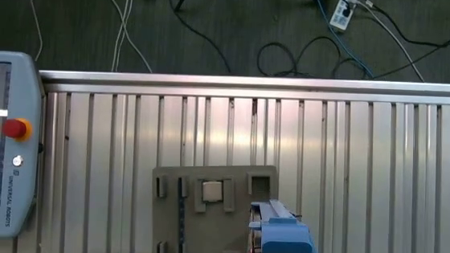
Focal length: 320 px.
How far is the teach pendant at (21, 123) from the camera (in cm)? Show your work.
Real size ≈ 28.2 cm
Endpoints: (21, 52), (21, 229)
Apparent size = 229 - 52 = 177 px
Depth = focal length * real size / apparent size = 320 * 28.2 / 177 = 51.0 cm
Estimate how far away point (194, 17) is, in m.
1.394
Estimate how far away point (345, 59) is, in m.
1.401
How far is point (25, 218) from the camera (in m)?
0.511
